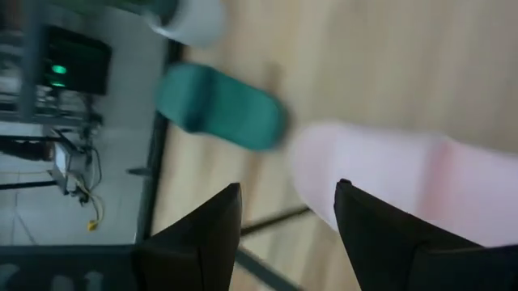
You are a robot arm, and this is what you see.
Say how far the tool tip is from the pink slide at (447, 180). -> approximately 16.5 centimetres
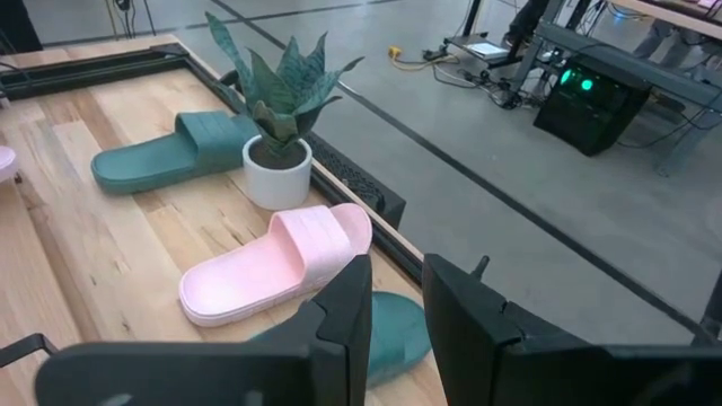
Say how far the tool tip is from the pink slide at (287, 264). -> approximately 34.8 centimetres
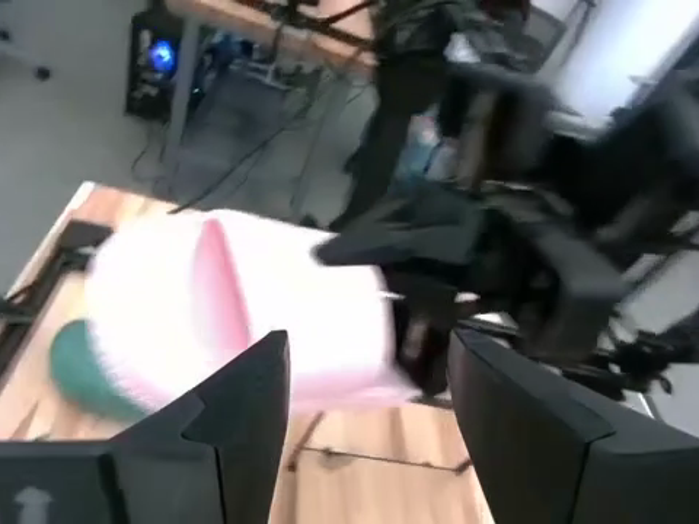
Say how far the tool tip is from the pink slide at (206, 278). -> approximately 11.4 centimetres
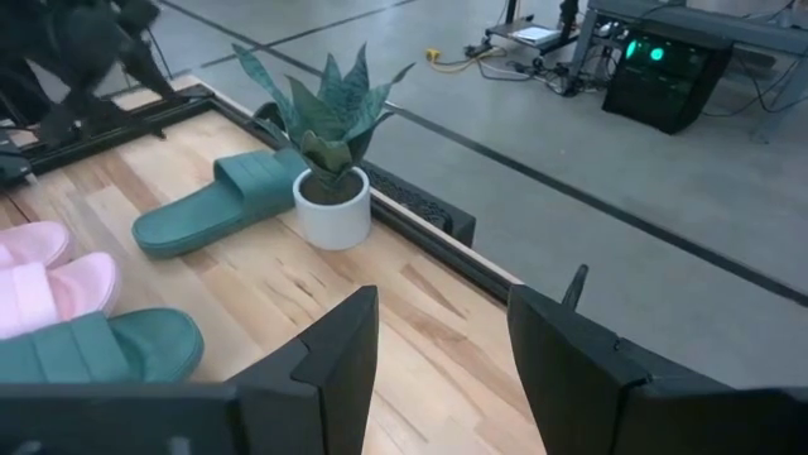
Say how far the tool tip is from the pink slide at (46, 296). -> approximately 42.9 centimetres
